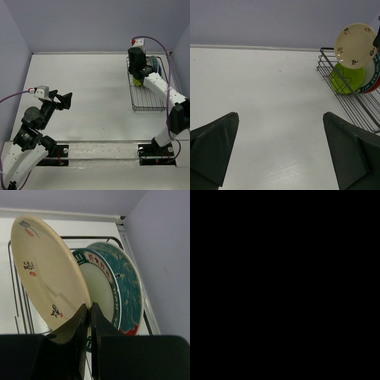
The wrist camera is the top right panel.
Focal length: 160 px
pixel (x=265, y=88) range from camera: 56.9 cm
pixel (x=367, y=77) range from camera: 59.3 cm
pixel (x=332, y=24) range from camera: 79.7 cm
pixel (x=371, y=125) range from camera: 59.1 cm
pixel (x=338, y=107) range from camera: 60.9 cm
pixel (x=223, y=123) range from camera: 11.6 cm
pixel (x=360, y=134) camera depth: 8.7 cm
